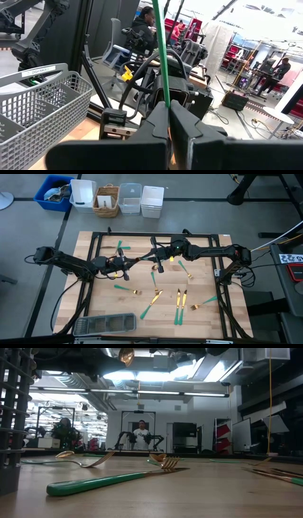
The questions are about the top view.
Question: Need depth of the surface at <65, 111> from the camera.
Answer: 42.4 cm

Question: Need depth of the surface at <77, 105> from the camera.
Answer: 47.9 cm

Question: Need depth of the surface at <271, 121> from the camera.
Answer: 369.3 cm

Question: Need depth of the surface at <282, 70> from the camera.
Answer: 433.2 cm

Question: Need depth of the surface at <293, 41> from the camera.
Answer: 414.2 cm

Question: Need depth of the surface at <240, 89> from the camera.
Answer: 464.8 cm

